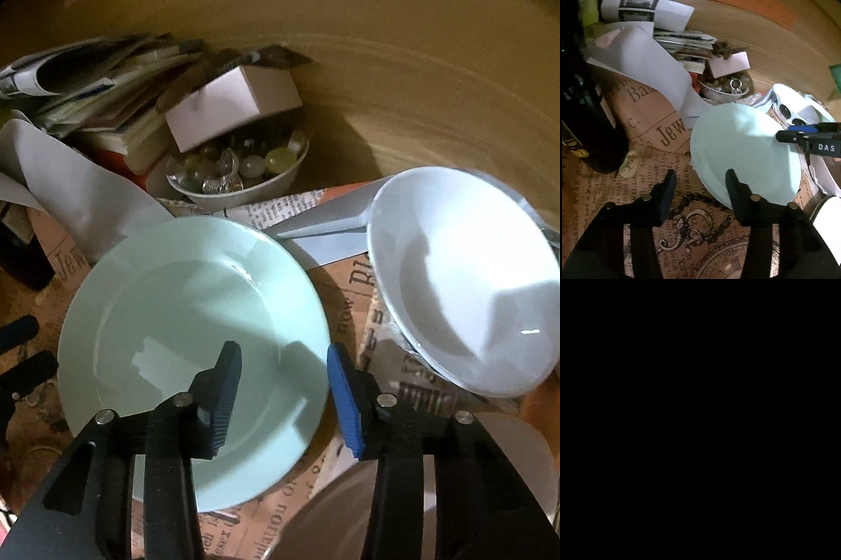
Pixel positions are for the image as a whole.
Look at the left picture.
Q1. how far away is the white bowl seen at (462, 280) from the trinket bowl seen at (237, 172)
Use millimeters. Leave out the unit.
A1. 169

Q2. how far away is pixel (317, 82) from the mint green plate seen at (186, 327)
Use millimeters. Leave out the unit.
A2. 198

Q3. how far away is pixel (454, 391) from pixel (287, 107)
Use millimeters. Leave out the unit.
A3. 211

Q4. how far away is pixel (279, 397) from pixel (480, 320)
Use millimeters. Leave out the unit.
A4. 140

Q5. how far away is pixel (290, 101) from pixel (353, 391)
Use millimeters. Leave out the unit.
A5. 178

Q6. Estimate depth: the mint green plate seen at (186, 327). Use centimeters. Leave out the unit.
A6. 15.7

